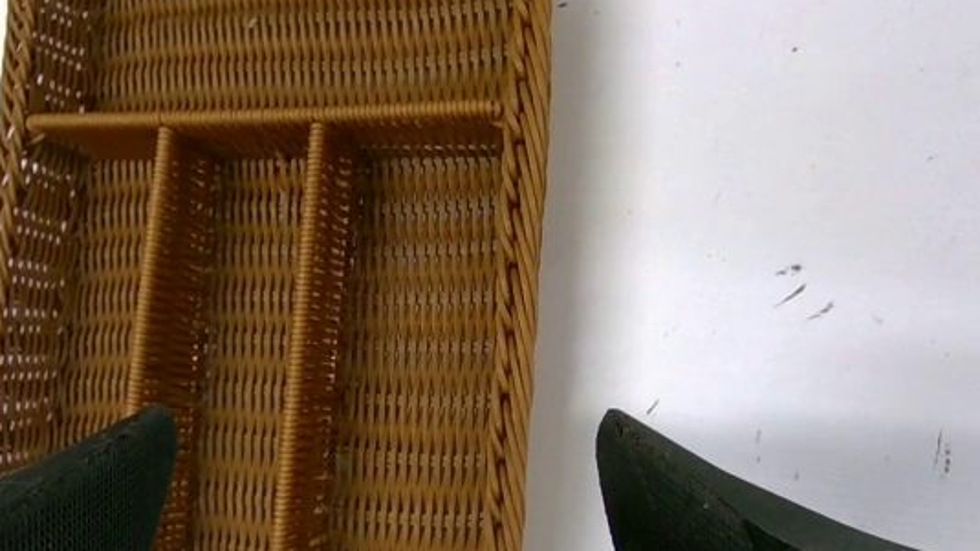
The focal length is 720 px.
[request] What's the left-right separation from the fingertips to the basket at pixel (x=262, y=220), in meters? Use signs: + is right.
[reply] -0.08
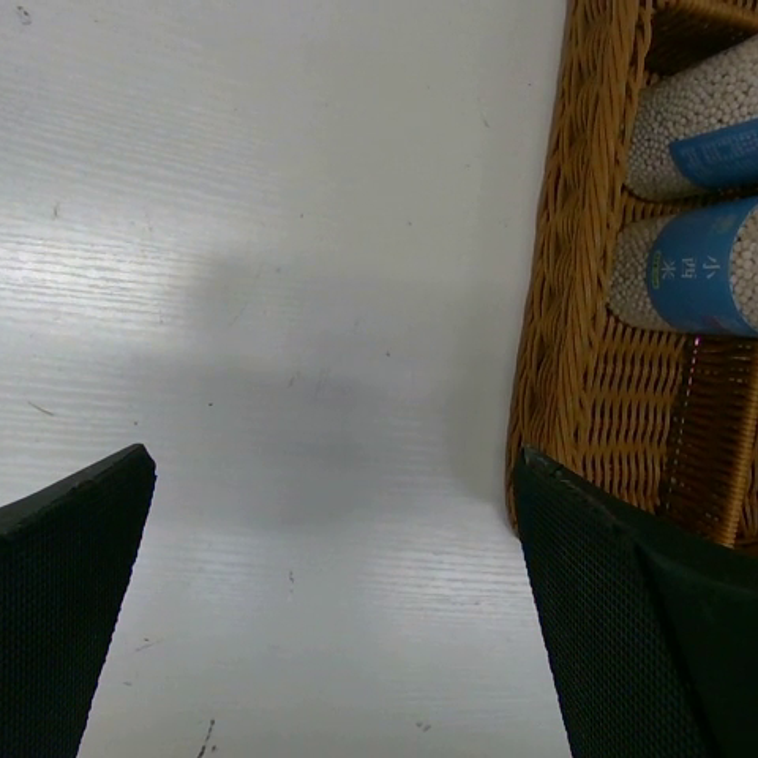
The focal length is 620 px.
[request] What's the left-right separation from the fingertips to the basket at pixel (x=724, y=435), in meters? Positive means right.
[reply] 0.19
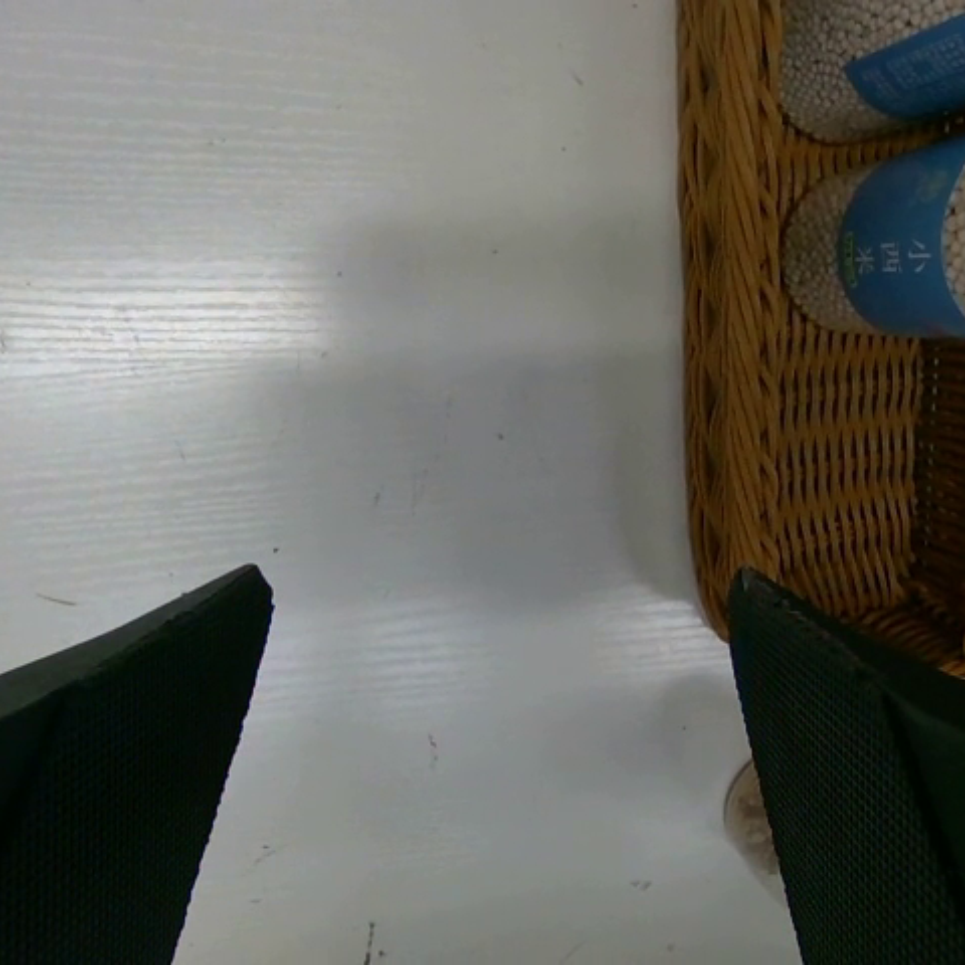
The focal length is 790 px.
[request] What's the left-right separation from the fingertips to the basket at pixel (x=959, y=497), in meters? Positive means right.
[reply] 0.17
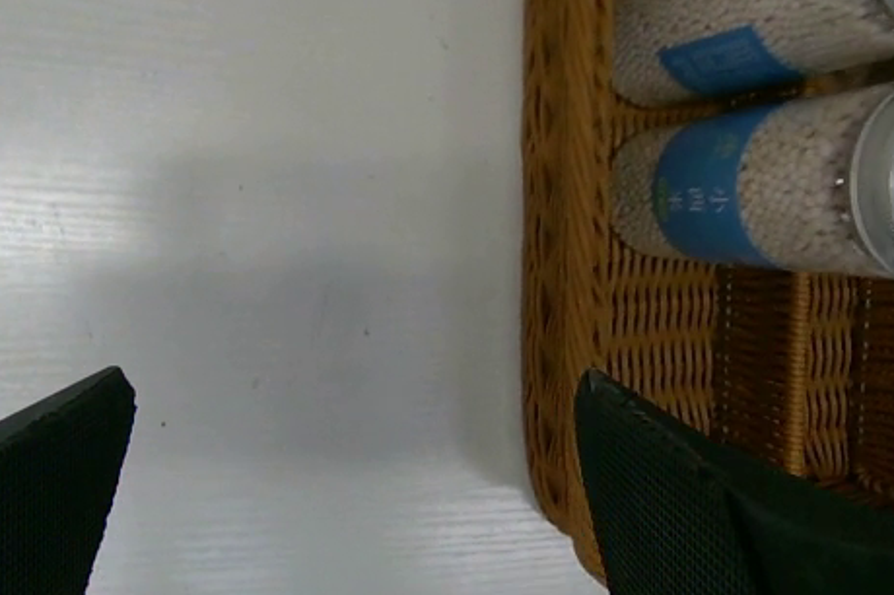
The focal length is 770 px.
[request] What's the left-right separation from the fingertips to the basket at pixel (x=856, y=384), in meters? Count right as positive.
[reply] 0.25
